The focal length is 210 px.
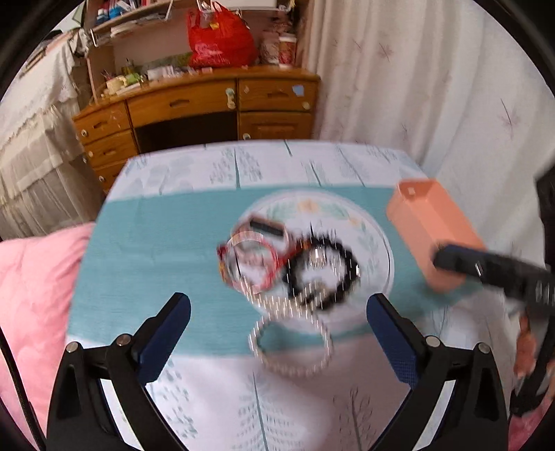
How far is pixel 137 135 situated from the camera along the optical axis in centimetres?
76.0

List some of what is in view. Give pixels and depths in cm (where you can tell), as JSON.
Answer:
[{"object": "teal mat", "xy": [146, 250], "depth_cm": 23.7}, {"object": "pearl bracelet", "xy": [291, 347]}, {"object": "pink quilt", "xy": [35, 295]}, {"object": "peach tray", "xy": [434, 232]}, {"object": "wooden desk", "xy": [208, 101], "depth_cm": 73.1}, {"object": "red bangle", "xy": [250, 264]}]

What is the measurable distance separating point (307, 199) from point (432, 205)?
25.4 centimetres

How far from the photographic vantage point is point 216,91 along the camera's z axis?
0.705 metres

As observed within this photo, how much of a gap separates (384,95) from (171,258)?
68.7cm

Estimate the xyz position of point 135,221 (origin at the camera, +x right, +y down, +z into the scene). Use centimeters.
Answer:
(-20.8, -2.1, 26.5)

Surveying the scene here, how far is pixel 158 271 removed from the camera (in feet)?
0.726

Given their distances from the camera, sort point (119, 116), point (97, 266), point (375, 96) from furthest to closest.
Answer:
1. point (119, 116)
2. point (375, 96)
3. point (97, 266)

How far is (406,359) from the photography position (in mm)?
62

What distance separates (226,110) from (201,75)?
0.669 feet

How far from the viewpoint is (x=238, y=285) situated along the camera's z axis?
22.1cm

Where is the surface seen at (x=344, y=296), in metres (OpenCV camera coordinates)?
(0.074, 0.066, 0.217)

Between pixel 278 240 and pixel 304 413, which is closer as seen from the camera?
pixel 304 413

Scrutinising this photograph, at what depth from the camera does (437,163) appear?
0.373 m

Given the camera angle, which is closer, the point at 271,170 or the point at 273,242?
the point at 273,242

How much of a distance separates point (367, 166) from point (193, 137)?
2.796ft

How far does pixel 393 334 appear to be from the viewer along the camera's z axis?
7.6 cm

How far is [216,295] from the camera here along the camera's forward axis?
0.212 m
